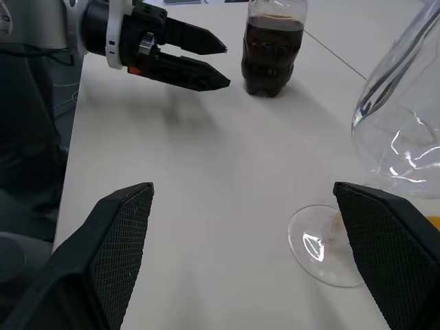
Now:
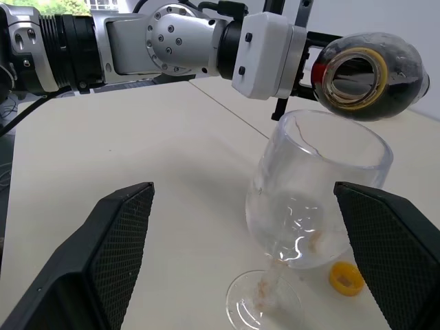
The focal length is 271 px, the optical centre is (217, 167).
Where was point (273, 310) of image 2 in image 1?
[344, 248]
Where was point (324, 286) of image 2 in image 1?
hidden
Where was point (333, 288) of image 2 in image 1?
hidden
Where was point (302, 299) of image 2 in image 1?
hidden
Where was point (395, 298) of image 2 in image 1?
on the gripper
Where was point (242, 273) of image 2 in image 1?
[310, 205]
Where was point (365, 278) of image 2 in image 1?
on the gripper
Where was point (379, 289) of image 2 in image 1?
on the gripper
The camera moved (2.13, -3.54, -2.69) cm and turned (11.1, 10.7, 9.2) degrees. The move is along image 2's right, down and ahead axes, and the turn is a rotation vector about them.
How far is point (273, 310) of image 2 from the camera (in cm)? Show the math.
Same point in image 1: (344, 248)
Lens distortion: small
Corrected for the turn = (344, 248) rotated by (-11.1, -10.7, -9.2) degrees = (308, 283)
Shift in x = 308 - 273 = 35 px
Pixels from centre = 308 - 217 = 91 px
Depth = (focal length * move right - pixels from centre * move ahead) / shift = (271 * 2.13 - 91 * (-2.69)) / 35 = (577.23 - (-244.79)) / 35 = 822.02 / 35 = 23.5 cm
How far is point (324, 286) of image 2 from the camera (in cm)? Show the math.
Same point in image 1: hidden, so can't triangulate
Depth by eye ~ 26.6 cm
